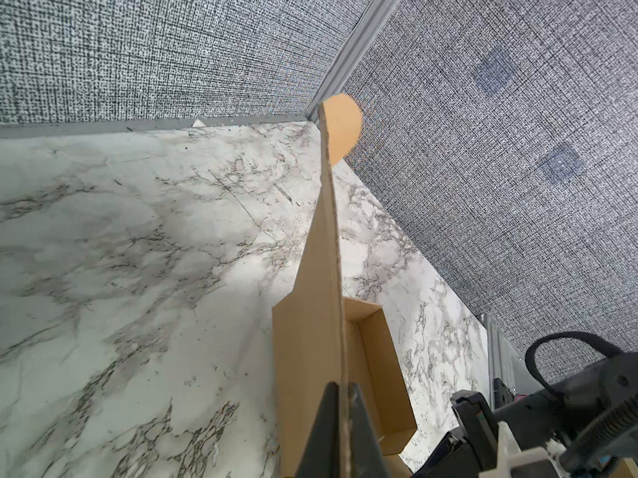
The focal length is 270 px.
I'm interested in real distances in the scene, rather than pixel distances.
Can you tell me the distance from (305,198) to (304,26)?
0.961 feet

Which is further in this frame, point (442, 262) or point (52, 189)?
point (442, 262)

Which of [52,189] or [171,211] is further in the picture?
[171,211]

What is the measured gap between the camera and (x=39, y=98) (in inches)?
11.60

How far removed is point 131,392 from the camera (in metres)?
0.215

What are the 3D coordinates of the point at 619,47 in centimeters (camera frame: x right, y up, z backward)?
(54.1, 32.3, -44.8)

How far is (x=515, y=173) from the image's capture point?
0.583 metres

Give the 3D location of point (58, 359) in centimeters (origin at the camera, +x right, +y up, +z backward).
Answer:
(-18.5, -8.1, -20.4)

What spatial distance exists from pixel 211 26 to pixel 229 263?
29.8cm

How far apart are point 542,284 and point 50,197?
89.8cm

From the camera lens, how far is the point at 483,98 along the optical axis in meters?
0.566

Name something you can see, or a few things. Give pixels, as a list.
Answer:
- box (311, 331)

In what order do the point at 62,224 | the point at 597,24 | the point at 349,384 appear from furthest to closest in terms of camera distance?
the point at 597,24 > the point at 62,224 > the point at 349,384

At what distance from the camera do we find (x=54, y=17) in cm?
26.3

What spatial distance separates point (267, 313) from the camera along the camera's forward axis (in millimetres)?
322

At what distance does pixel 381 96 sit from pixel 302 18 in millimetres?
258

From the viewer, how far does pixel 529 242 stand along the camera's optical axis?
0.616m

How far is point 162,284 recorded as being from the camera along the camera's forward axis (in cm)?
27.2
